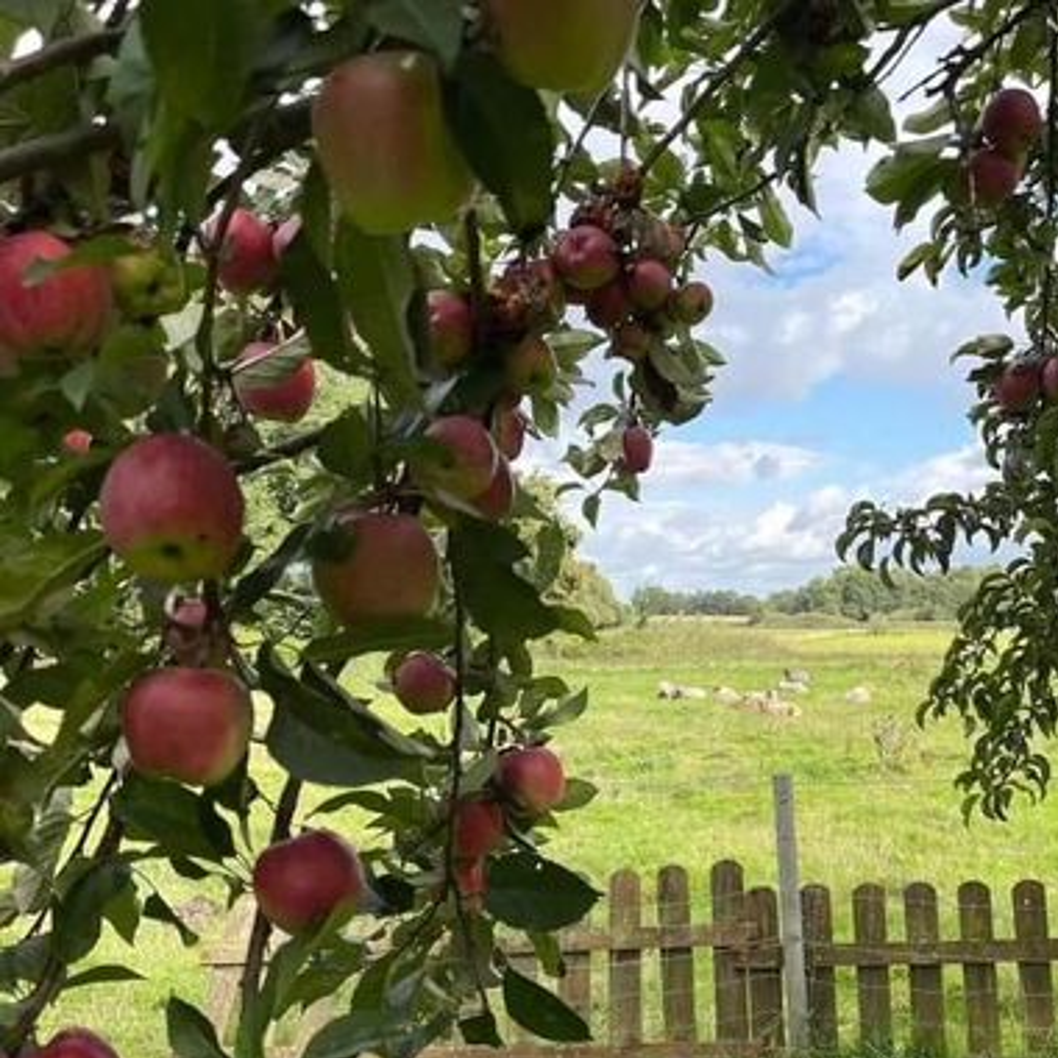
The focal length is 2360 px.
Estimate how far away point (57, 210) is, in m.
1.065
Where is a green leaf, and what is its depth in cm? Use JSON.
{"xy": [505, 140], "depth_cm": 99.5}
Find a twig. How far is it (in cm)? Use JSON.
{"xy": [246, 1006], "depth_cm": 110.6}
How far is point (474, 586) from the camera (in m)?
1.120
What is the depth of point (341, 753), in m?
1.072
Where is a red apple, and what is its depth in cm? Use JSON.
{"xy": [391, 143], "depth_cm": 99.3}
